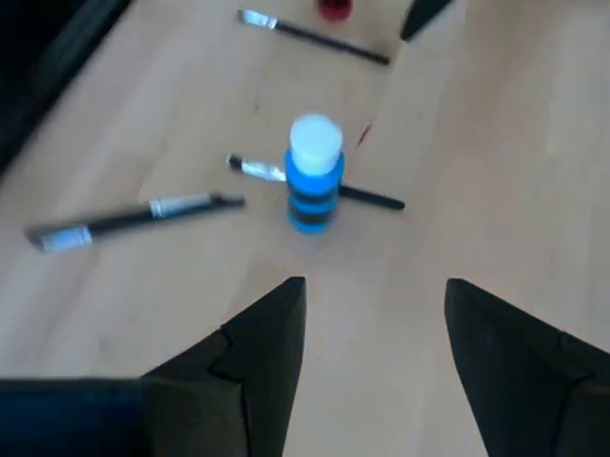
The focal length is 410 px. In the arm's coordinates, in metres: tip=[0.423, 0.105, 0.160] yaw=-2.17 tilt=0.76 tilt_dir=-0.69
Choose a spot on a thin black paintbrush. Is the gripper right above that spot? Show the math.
Thin black paintbrush: at (70, 235)
Where the gripper would land: (335, 356)
Offset right in the image ≈ -0.183 m
Offset up in the image ≈ 0.076 m
Image right, in the arm's axes = (cos(yaw), sin(yaw)) = (cos(-2.17), sin(-2.17)) = (-0.564, -0.826)
Image up, in the arm's axes = (-sin(yaw), cos(yaw)) = (0.826, -0.564)
Move = offset right × image right + offset up × image up = -0.183 × (-0.564, -0.826) + 0.076 × (0.826, -0.564) = (0.166, 0.108) m
New position = tip + move = (0.423, 0.105) + (0.166, 0.108) = (0.589, 0.213) m
Distance to move = √(0.166² + 0.108²) = 0.198 m
Lined up (within 0.02 m)? 0.198 ≥ 0.02, so no
